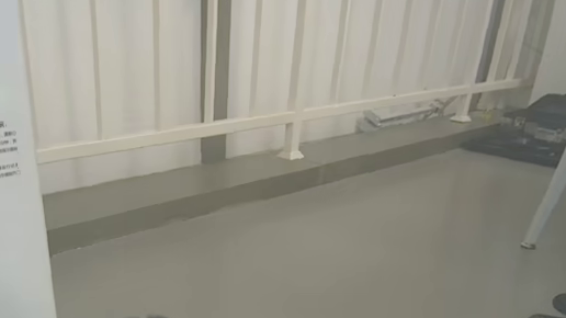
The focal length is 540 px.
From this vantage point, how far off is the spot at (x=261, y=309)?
Its depth is about 107.6 cm.
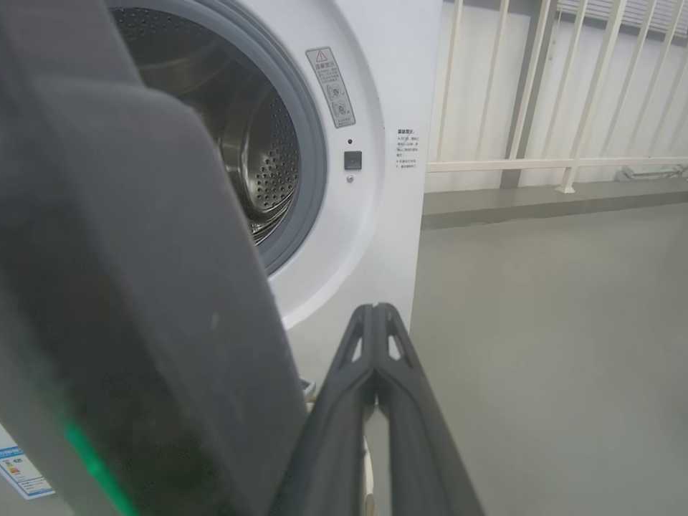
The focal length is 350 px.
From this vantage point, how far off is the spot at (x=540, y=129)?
Its depth is about 123.3 cm.
